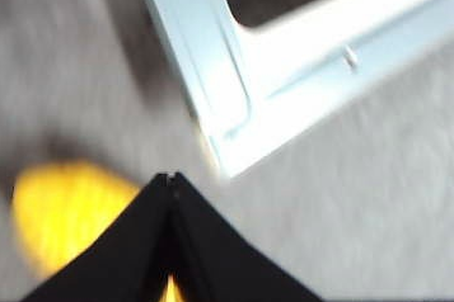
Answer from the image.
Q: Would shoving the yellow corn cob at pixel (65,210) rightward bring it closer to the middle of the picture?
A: Yes
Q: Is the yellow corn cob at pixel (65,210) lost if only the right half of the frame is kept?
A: Yes
